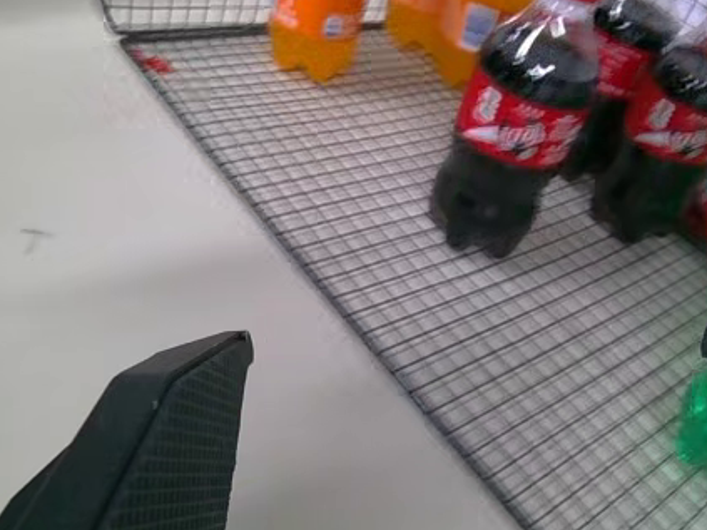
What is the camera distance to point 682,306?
1.248 ft

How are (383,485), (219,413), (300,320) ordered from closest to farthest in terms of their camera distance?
(219,413), (383,485), (300,320)

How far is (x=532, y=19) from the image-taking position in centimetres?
31.0

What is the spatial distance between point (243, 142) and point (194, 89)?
58 millimetres

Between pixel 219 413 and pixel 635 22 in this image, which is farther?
pixel 635 22

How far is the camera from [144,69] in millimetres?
426

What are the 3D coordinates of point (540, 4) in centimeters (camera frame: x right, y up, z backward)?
(8.8, 12.2, -31.0)

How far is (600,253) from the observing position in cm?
40.3

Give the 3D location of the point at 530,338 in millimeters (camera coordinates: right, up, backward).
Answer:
(91, -38, -332)

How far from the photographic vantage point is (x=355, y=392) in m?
0.280

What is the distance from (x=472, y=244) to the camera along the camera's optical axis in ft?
1.192

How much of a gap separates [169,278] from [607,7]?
0.290 meters

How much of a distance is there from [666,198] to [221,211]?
0.838 feet

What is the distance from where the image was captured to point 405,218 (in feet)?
1.253

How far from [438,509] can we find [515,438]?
2.13 inches

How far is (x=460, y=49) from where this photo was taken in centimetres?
48.1

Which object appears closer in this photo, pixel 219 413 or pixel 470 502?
pixel 219 413

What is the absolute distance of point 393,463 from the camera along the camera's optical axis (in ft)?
0.846

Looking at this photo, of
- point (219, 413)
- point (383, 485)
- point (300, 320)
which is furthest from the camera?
point (300, 320)

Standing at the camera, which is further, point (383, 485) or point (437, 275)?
point (437, 275)

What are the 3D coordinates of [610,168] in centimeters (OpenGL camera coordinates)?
(15.9, 6.0, -40.0)

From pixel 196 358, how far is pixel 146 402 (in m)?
0.013

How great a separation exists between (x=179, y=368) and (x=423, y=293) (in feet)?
0.867
